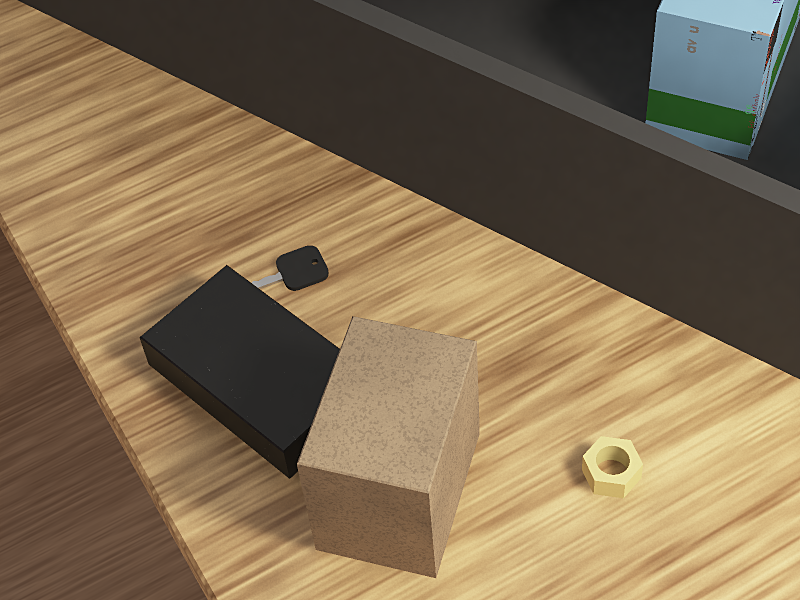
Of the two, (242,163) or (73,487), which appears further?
(73,487)

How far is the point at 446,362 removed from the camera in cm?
70.4

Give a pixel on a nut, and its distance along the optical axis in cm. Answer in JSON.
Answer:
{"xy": [616, 453], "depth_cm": 75.8}

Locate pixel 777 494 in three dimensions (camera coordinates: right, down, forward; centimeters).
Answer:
(18.5, 9.5, 74.6)

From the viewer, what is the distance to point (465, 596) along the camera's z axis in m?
0.724

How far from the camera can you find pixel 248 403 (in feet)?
2.509

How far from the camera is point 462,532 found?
74.4 centimetres

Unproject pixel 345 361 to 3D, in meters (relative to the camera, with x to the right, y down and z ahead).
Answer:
(-0.025, 0.029, 0.708)

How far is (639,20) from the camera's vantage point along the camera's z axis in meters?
0.947

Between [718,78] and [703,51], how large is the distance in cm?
2.0

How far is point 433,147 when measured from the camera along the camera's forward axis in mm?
834

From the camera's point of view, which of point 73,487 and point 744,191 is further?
point 73,487

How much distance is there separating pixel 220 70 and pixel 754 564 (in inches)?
16.65

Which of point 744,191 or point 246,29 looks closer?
point 744,191

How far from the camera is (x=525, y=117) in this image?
30.18 inches

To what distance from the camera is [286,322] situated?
2.604 feet

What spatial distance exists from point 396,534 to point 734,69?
319 millimetres

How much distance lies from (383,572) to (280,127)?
30.3 centimetres
